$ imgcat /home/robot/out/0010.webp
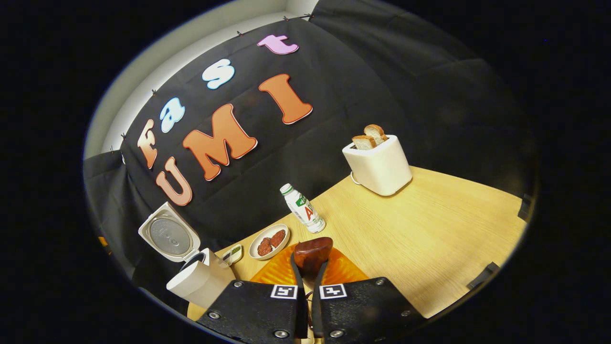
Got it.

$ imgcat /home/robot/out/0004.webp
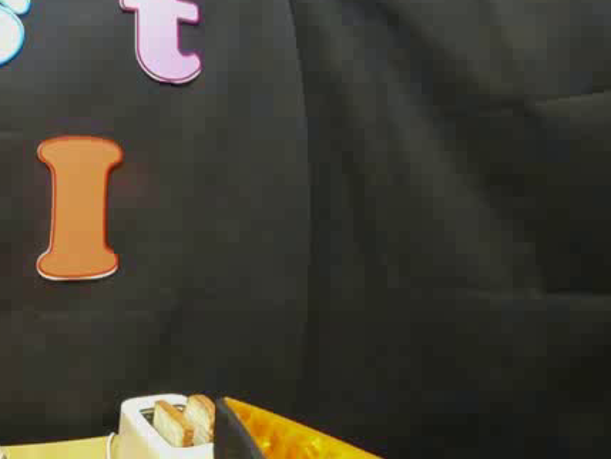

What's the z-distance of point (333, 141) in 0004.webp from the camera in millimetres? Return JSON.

{"value_mm": 1064}

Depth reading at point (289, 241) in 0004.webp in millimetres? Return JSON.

{"value_mm": 1087}

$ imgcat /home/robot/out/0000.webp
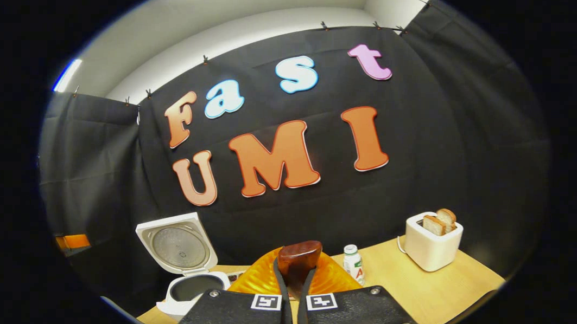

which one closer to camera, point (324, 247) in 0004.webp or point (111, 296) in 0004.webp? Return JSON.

{"value": "point (111, 296) in 0004.webp"}

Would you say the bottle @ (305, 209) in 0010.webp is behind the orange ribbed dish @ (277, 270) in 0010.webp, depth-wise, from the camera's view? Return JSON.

{"value": true}

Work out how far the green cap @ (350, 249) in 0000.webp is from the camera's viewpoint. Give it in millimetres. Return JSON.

{"value_mm": 383}

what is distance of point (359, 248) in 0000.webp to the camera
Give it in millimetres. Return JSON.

{"value_mm": 674}

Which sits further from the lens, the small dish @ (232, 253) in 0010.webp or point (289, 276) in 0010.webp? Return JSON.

{"value": "small dish @ (232, 253) in 0010.webp"}

